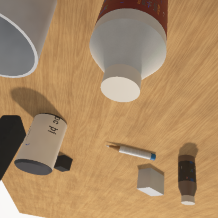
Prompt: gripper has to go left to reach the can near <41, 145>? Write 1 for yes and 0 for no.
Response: 1

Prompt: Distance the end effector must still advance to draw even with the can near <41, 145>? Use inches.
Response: 8.9 inches

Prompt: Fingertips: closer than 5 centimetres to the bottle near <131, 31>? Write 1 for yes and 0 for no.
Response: 0

